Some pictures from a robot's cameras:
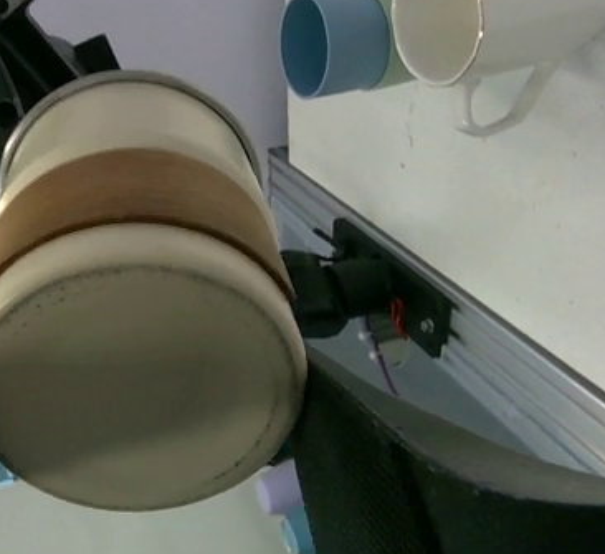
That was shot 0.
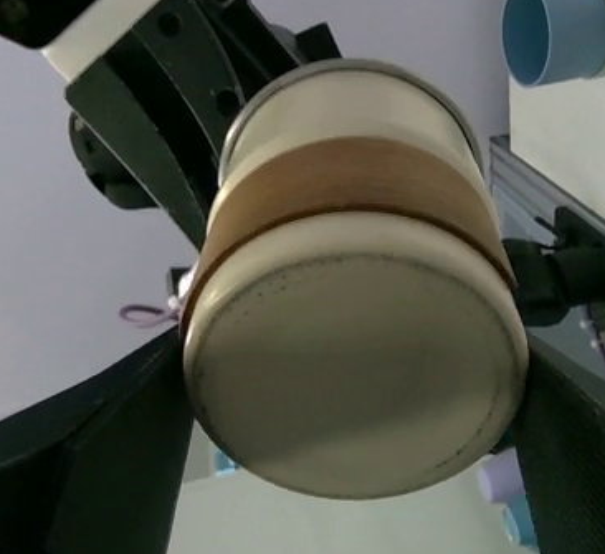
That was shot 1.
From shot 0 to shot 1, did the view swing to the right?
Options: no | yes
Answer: no
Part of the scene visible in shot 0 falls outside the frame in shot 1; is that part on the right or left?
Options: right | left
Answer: right
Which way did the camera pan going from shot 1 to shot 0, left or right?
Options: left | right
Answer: right
